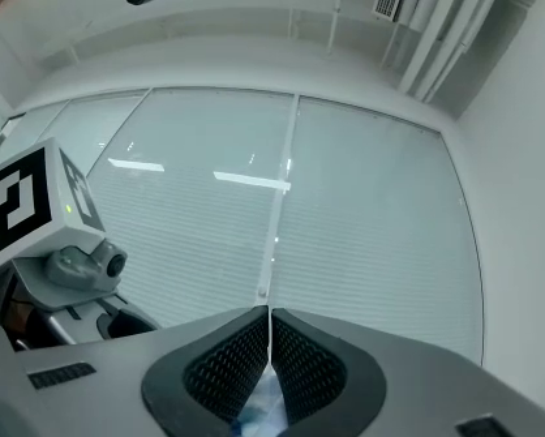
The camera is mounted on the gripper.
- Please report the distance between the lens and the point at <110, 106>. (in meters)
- Depth: 1.035m.
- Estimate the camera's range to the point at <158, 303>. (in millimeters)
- Its depth is about 624mm.
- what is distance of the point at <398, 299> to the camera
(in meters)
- Around 0.673m.
